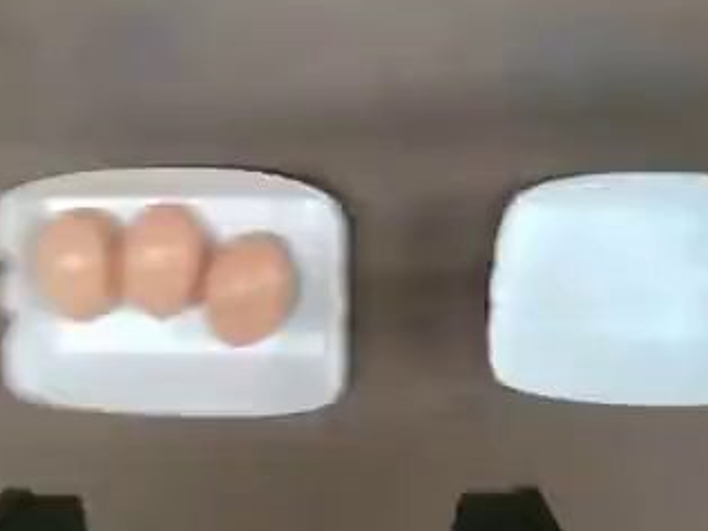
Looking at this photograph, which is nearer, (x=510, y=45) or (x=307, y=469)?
(x=510, y=45)

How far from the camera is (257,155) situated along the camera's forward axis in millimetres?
436

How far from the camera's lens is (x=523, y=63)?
16.57 inches

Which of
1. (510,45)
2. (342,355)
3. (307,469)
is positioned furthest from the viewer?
(307,469)

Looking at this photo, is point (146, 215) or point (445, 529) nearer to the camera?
point (146, 215)

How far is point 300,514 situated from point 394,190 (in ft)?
0.636

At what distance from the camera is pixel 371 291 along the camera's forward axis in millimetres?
455

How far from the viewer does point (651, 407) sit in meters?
0.471

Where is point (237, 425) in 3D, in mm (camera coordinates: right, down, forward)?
(-64, 88, 479)

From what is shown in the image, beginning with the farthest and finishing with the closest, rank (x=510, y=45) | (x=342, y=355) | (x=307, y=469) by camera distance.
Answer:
(x=307, y=469) > (x=342, y=355) > (x=510, y=45)

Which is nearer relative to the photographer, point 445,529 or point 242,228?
point 242,228

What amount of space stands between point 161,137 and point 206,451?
177 millimetres

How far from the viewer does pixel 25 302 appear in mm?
446

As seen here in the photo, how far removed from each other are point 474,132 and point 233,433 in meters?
0.210

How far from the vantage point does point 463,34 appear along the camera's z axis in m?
0.417

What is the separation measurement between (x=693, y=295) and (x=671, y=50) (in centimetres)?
12.3

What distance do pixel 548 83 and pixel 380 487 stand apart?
0.237m

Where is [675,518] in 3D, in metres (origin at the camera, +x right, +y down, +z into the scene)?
(0.179, 0.141, 0.491)

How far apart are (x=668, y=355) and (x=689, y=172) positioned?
94 millimetres

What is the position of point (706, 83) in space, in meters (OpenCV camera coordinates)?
(0.172, -0.089, 0.422)

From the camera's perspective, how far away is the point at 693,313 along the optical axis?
0.443 metres

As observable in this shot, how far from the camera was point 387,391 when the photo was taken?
471mm

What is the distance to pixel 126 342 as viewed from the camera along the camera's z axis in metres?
0.450
